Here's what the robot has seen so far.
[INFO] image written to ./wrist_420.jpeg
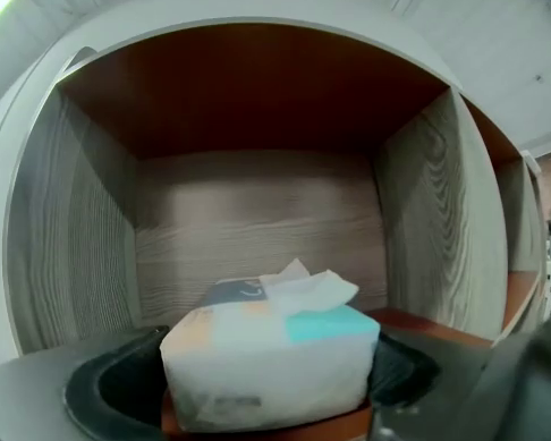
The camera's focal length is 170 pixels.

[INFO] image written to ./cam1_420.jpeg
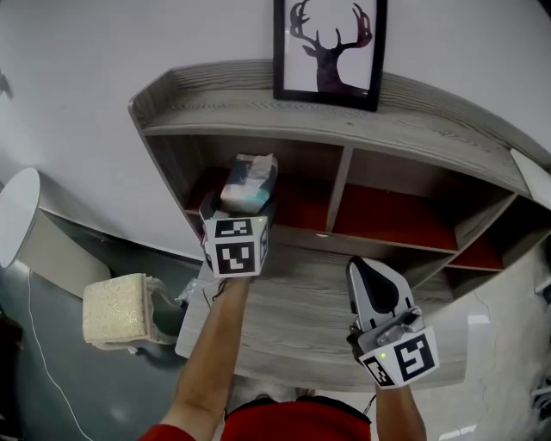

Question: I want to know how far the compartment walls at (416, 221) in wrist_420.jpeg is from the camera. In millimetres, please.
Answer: 153 millimeters, roughly.

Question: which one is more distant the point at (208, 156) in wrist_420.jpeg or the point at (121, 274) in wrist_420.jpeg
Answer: Looks like the point at (208, 156) in wrist_420.jpeg.

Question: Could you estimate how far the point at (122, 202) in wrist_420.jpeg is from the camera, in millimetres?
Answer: It's 136 millimeters away.

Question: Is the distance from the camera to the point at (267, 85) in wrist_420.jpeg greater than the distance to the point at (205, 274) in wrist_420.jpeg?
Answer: no

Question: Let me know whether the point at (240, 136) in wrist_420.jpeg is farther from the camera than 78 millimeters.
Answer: yes

